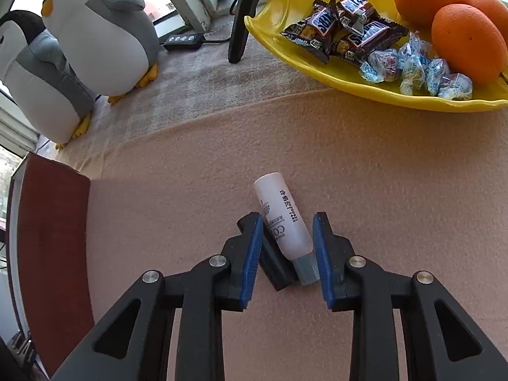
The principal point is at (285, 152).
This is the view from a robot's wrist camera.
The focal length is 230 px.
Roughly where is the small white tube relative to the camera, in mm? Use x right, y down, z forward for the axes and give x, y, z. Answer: (-1, 35, 126)
